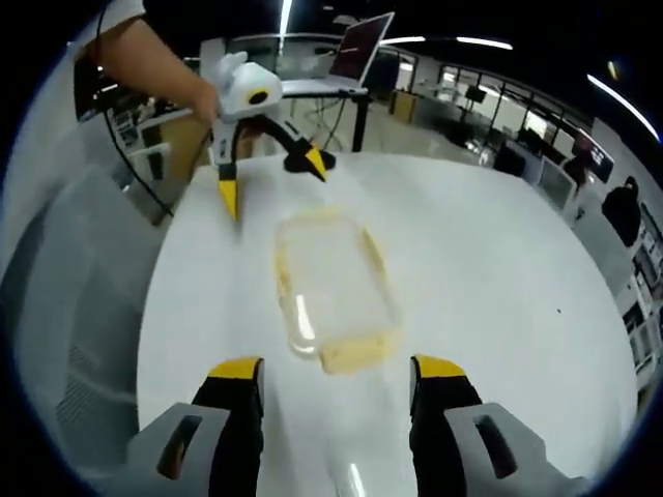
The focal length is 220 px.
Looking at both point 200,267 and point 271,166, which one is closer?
point 200,267

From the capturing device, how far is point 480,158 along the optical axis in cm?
321.9

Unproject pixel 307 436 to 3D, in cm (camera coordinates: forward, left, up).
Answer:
(12.7, 2.2, -14.2)

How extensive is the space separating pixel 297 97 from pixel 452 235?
439 mm

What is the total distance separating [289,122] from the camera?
0.250 m

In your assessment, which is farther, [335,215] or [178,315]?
[335,215]

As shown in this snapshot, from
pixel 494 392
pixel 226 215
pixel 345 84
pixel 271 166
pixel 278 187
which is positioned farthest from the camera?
pixel 345 84

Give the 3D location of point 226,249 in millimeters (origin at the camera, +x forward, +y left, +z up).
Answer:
(247, 134, 8)

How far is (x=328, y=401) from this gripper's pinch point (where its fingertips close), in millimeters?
69

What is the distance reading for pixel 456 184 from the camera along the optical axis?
17.61 inches

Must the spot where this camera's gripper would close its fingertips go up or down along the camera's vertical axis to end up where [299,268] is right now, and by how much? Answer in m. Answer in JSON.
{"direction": "up", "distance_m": 0.041}

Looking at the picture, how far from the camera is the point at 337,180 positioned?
0.378 meters

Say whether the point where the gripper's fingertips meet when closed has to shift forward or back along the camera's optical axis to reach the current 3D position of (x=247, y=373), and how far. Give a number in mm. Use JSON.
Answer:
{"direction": "back", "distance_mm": 44}

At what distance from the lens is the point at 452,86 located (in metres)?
3.135

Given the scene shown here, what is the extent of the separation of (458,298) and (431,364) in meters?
0.172

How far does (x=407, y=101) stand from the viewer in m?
3.604

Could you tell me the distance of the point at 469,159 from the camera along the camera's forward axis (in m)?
3.020

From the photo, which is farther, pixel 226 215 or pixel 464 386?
pixel 226 215

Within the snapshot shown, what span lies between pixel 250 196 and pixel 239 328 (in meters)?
0.221

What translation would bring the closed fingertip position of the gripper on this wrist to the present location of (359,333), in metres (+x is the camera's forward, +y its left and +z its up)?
(0.065, -0.011, -0.017)

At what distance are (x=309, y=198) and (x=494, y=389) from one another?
357mm

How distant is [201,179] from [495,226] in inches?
23.31

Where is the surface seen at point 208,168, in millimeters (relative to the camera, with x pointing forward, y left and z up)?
(393, 275, 189)

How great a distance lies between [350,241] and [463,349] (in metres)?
0.185

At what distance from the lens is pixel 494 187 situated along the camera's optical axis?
50.1 centimetres

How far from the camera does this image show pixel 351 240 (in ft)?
0.900

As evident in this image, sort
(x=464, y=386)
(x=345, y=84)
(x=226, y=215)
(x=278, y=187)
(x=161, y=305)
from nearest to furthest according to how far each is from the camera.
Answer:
1. (x=464, y=386)
2. (x=161, y=305)
3. (x=226, y=215)
4. (x=278, y=187)
5. (x=345, y=84)
